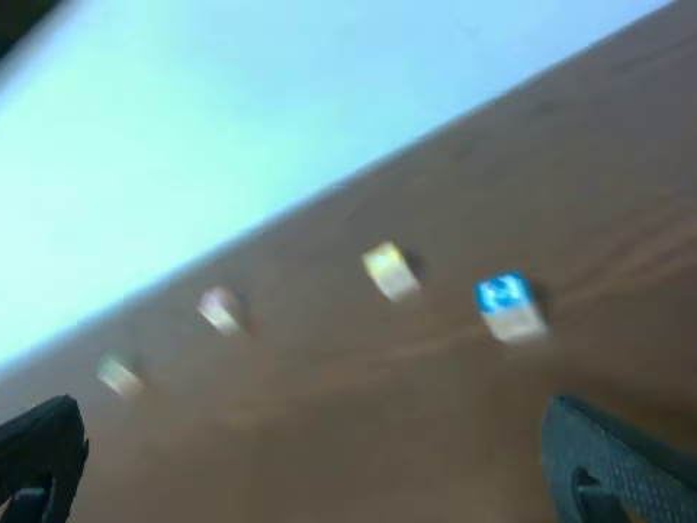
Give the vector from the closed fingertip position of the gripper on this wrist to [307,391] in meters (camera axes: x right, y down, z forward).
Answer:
(-0.026, 0.075, 0.300)

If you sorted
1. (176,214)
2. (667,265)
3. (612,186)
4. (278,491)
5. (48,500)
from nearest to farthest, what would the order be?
(48,500)
(667,265)
(278,491)
(612,186)
(176,214)

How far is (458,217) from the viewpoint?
1.487 feet

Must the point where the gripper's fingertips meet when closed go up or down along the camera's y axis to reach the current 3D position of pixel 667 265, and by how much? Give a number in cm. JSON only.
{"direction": "up", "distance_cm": 3.2}

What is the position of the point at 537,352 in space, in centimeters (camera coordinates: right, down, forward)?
(11.9, 5.7, 30.9)

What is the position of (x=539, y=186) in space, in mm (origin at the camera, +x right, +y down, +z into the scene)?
(163, -64, 421)

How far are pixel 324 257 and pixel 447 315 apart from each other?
0.196 metres

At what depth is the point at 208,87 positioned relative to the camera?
1.943ft

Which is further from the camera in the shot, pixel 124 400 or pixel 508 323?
pixel 124 400

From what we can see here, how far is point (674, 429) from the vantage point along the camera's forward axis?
0.792 ft

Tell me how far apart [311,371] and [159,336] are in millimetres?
315

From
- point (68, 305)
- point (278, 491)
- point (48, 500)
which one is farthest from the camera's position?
point (68, 305)

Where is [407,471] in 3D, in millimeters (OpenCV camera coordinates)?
(36, 131, 297)

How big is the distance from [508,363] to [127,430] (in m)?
0.416

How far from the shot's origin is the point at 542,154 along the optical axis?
1.475 feet

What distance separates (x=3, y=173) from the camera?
67.4cm

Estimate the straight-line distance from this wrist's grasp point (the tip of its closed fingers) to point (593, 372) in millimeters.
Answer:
240

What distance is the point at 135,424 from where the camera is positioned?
0.502 metres

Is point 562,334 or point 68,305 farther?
point 68,305

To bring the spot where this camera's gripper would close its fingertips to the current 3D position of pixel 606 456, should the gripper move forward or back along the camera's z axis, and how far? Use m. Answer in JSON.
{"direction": "back", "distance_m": 0.019}

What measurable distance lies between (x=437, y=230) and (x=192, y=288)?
1.278 ft

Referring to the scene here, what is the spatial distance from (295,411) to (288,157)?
376mm

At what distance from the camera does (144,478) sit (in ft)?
1.406

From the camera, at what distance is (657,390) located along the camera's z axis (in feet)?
0.844

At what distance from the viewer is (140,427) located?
0.494 meters

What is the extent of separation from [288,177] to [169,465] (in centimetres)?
40.0
